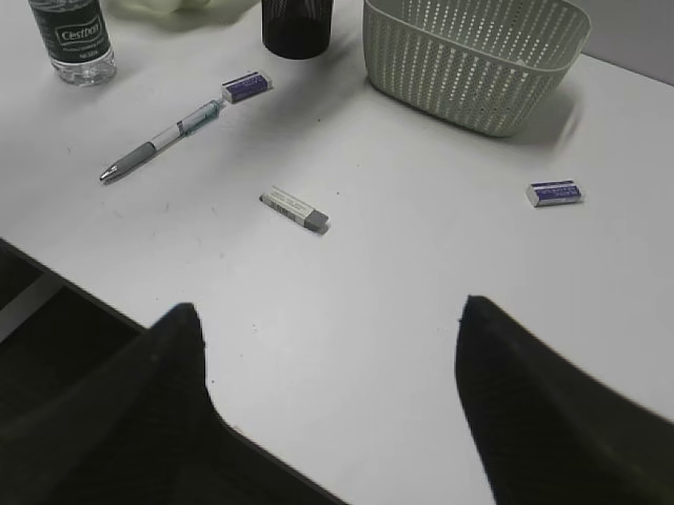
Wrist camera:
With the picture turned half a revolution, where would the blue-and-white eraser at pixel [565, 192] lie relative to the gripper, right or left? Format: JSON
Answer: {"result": "left"}
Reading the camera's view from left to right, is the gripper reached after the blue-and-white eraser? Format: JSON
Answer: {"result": "no"}
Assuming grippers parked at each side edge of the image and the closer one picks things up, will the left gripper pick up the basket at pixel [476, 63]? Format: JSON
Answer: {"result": "no"}
